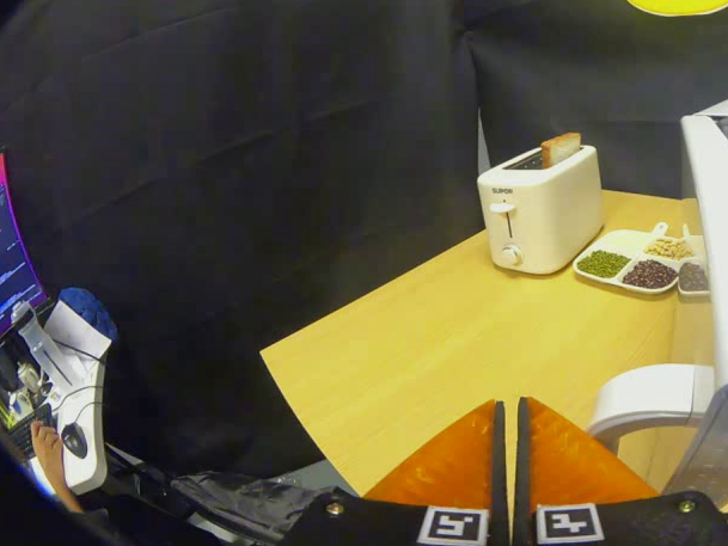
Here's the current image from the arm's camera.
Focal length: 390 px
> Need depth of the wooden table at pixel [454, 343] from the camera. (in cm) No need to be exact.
45 cm
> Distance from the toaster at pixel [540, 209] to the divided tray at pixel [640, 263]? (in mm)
166 mm
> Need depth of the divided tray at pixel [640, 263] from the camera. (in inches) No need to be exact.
17 in
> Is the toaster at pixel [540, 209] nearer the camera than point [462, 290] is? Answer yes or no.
yes
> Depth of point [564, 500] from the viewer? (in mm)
72 mm
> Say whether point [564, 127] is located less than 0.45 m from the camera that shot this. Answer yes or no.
no
